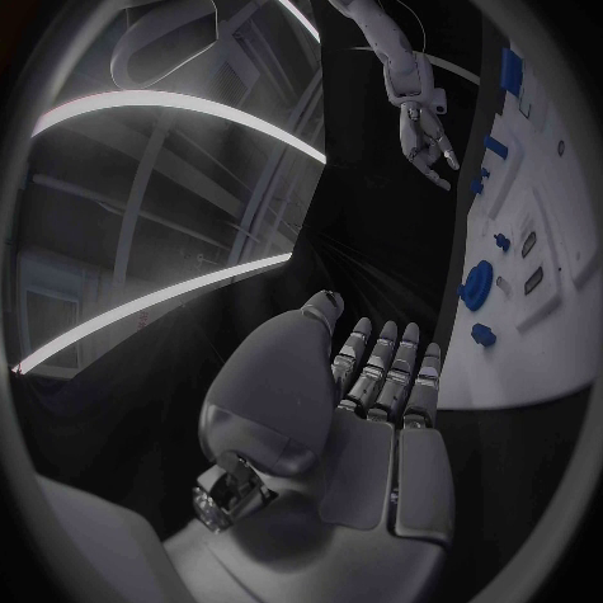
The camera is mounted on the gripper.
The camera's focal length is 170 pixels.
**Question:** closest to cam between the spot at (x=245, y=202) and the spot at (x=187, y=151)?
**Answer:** That's the spot at (x=187, y=151).

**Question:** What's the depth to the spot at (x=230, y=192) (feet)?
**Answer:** About 6.3 ft.

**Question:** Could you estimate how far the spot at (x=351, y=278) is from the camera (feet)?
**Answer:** I'd estimate 3.8 ft.

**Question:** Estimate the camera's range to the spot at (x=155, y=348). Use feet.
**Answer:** Depth: 1.8 ft.

